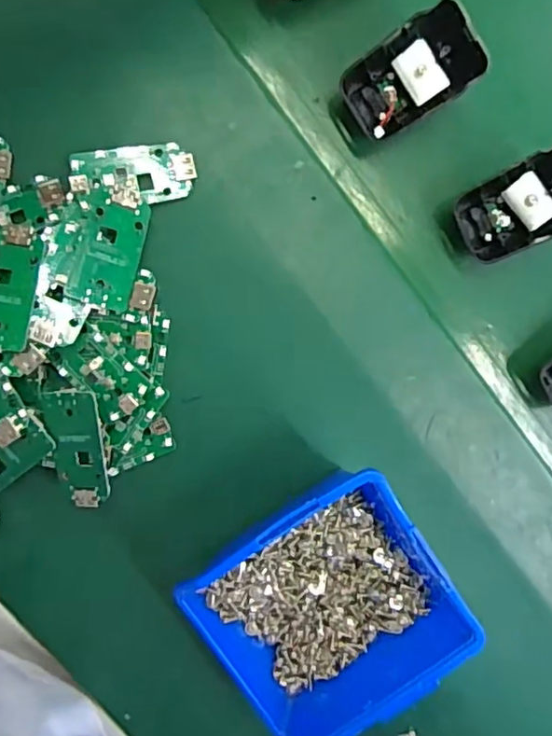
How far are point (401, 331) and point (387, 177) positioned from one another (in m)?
0.09

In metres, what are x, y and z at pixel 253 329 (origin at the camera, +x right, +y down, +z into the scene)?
(-0.013, -0.021, 0.326)

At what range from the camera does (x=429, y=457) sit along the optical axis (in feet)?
1.13

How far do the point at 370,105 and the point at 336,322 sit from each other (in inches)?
4.76

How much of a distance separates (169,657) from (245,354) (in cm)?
19.7

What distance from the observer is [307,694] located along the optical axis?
1.061 ft

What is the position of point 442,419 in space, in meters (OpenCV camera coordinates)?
(0.098, 0.030, 0.347)

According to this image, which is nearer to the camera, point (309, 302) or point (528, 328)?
point (309, 302)

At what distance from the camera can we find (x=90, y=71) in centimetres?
30.7

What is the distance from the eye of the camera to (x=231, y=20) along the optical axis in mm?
320

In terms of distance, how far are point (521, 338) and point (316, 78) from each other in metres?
0.20

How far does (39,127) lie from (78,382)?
135 mm

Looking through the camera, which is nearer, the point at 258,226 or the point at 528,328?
the point at 258,226

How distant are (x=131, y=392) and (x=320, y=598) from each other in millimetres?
157

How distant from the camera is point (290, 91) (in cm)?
32.6

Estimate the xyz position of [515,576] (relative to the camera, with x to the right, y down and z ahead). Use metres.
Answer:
(0.147, 0.129, 0.363)

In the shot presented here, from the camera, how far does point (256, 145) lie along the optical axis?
323mm

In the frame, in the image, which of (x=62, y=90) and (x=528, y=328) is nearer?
(x=62, y=90)

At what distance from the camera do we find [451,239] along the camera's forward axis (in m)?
0.34

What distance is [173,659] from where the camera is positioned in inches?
14.19

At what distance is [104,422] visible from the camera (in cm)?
30.6
